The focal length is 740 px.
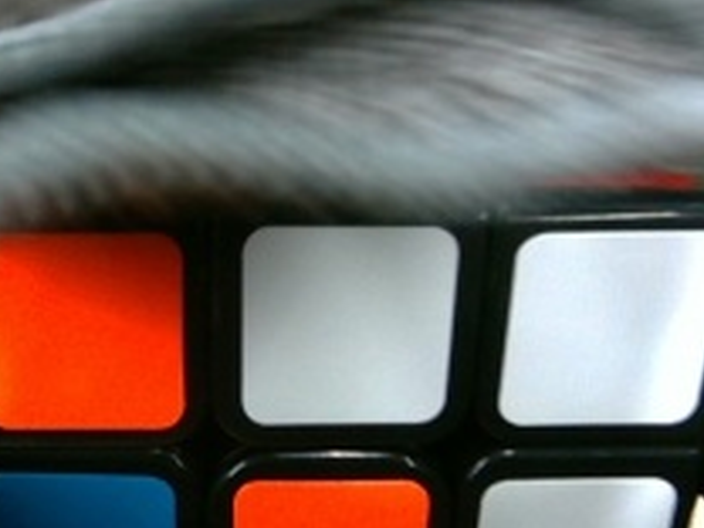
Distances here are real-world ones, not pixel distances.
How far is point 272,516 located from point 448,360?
0.077 feet

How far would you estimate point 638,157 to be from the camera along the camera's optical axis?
7.3 cm

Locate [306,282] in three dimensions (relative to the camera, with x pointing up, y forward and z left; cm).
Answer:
(-0.2, 6.9, 0.5)

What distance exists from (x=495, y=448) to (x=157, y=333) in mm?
35

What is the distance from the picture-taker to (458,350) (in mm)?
71

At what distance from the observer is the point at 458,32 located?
68 millimetres

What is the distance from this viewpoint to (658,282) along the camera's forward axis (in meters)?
0.073

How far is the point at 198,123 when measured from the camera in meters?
0.065

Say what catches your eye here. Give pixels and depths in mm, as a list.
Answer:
- puzzle cube (343, 431): 73 mm

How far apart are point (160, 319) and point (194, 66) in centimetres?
2.4

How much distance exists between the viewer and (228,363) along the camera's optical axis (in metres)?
0.070

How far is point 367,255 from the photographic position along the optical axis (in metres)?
0.069

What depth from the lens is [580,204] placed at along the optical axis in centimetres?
7.2

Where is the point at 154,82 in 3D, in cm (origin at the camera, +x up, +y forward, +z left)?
(1.7, 6.5, 1.8)

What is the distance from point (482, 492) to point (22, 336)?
48 mm
